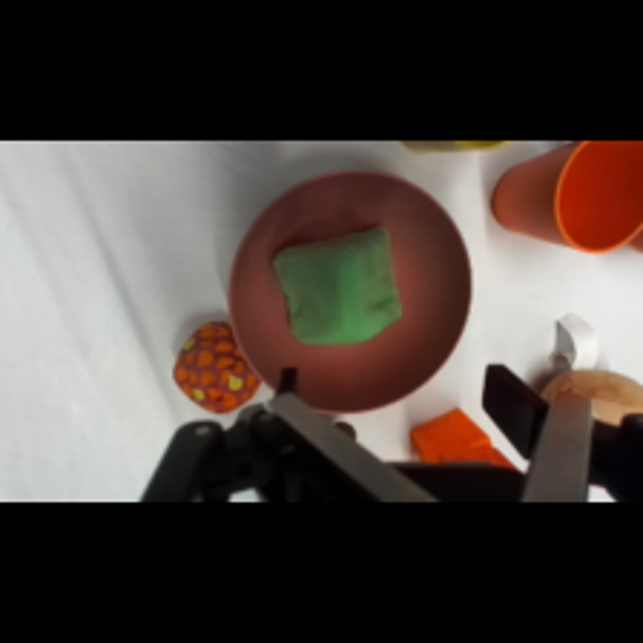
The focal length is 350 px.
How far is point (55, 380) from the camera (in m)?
0.285
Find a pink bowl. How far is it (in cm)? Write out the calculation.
Location: (432, 265)
Opposite edges: (231, 292), (469, 292)
Apparent size = 469 − 231 = 238 px
Actual size ≈ 17.3 cm
Distance from the camera = focal length × actual size / apparent size = 350 × 17.3 / 238 = 25.4 cm
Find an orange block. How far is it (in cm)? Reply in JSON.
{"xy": [454, 437], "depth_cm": 32.6}
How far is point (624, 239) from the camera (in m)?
0.243
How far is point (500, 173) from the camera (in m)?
0.296
